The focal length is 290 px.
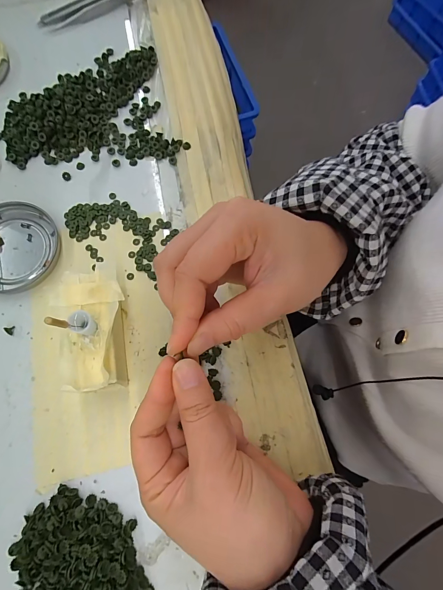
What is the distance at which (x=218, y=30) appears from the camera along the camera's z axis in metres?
0.905

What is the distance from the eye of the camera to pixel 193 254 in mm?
149

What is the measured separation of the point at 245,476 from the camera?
0.126 meters

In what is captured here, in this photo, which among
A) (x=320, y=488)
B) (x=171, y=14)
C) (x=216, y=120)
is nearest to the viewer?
(x=320, y=488)

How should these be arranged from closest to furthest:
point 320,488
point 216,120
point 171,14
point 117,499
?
point 320,488
point 117,499
point 216,120
point 171,14

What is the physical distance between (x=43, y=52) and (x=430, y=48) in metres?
1.840

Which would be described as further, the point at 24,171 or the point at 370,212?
the point at 24,171

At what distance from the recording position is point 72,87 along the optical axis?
280mm

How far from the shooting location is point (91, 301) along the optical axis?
0.618ft

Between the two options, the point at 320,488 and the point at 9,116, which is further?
the point at 9,116

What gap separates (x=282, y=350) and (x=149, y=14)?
0.372 m

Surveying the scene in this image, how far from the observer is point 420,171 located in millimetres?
267

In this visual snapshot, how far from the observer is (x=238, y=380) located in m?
0.211

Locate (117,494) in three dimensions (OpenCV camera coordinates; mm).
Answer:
(-71, 137, 176)

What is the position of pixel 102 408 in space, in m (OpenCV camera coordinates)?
(-0.088, 0.084, 0.195)

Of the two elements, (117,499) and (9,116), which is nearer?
(117,499)

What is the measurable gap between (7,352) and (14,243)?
0.306 ft

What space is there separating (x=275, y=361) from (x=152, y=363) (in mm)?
92

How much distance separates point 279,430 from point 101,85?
1.155ft

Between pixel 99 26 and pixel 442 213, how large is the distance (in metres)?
0.368

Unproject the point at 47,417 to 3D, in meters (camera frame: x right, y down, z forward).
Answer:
(-0.127, 0.090, 0.189)

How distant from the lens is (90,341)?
0.588 feet

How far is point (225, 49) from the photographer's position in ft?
2.935
